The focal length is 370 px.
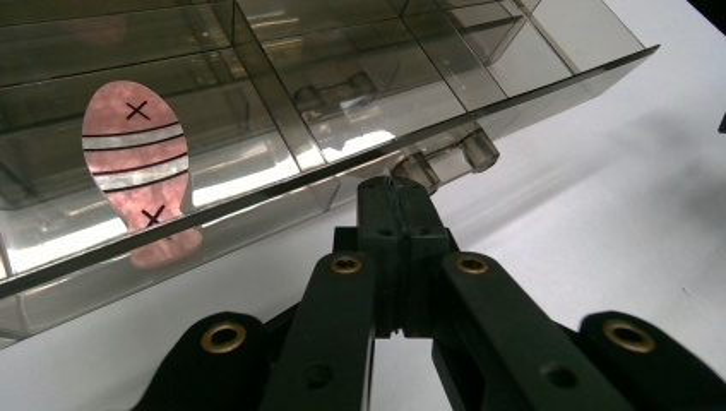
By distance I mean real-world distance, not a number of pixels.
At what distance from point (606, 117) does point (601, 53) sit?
88mm

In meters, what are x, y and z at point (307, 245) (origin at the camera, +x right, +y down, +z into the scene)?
(-0.020, 0.015, 0.138)

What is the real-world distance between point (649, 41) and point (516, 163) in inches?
8.68

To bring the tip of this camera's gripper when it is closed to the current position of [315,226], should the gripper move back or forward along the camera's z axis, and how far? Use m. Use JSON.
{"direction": "forward", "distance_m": 0.028}

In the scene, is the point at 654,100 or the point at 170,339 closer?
the point at 170,339

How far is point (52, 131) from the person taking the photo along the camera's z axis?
4.60 inches

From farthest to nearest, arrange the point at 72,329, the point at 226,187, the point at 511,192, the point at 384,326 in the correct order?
1. the point at 511,192
2. the point at 226,187
3. the point at 72,329
4. the point at 384,326

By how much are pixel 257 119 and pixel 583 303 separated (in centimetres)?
16.2

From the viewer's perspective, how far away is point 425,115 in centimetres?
18.7

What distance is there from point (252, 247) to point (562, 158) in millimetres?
170

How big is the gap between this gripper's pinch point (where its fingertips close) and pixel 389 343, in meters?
0.046

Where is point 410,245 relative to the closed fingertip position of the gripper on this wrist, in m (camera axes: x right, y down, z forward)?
(0.000, 0.002, -0.034)

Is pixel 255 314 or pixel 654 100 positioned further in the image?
pixel 654 100

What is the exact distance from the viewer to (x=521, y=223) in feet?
0.567

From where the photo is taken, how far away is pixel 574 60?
0.171 m

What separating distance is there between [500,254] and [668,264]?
10.1 centimetres

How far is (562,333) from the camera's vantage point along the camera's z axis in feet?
0.182

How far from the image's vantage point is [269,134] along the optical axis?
0.502 feet

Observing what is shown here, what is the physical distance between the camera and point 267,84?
0.166 meters

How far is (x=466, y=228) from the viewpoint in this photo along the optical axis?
0.533ft

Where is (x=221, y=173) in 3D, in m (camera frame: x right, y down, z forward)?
(-0.053, -0.012, 0.141)

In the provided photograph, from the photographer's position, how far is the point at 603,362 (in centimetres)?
5.5

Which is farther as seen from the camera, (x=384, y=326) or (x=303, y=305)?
(x=384, y=326)

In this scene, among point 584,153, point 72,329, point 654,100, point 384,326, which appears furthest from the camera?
point 654,100

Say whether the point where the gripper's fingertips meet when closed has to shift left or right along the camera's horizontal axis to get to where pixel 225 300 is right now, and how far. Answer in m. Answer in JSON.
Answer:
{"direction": "left", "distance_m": 0.055}

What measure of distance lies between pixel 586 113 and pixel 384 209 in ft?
0.665

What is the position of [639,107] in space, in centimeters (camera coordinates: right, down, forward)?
(18.9, -6.7, 25.0)
